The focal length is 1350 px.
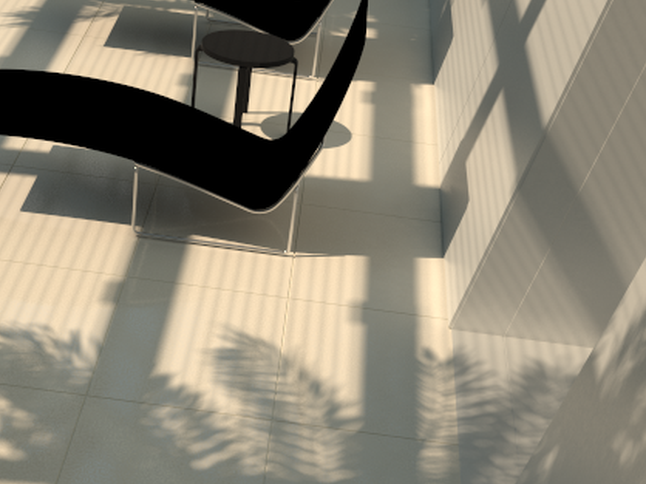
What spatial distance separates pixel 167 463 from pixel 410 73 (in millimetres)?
5184

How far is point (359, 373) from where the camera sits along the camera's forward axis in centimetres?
634

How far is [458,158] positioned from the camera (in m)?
8.15

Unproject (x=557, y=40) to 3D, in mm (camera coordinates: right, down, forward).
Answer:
(1079, -887, 6807)

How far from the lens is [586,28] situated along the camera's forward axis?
6349mm

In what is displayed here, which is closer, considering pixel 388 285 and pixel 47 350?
pixel 47 350

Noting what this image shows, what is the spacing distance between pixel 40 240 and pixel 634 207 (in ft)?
9.66

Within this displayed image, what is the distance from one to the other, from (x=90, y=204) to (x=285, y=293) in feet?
4.34

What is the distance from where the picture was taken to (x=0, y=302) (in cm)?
651

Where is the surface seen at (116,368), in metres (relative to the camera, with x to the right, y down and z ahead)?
(-0.93, 0.55, 6.10)

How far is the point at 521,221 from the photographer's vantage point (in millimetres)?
6595

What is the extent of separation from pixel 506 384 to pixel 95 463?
2.06 metres

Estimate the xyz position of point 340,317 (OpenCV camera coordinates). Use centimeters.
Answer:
(9, 37, 681)

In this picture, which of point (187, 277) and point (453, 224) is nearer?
point (187, 277)

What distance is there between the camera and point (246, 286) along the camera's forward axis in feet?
22.9

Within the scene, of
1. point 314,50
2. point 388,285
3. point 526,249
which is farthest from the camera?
point 314,50

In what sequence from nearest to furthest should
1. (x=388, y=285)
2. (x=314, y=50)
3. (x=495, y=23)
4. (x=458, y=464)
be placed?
(x=458, y=464) → (x=388, y=285) → (x=495, y=23) → (x=314, y=50)

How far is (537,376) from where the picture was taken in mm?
6536

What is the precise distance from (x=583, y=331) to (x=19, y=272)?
279 cm

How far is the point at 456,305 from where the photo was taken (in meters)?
6.83

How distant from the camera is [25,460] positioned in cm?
538

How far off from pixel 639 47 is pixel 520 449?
5.79 feet

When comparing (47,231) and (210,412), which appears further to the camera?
(47,231)
